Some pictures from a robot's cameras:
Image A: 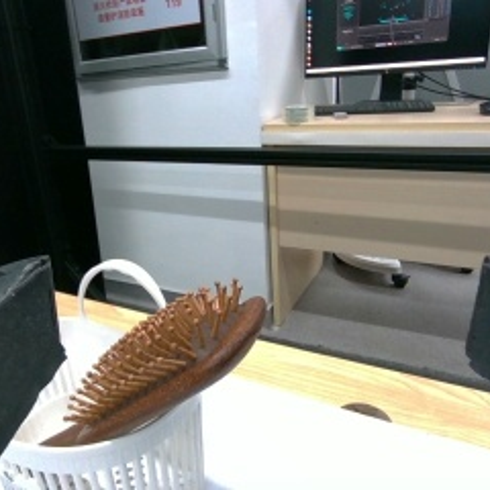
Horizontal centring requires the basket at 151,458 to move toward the right.
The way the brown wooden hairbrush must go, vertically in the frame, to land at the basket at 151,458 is down.
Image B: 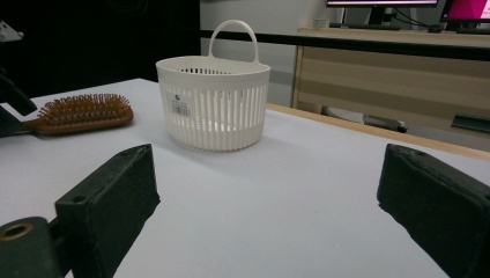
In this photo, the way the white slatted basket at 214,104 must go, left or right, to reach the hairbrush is left.
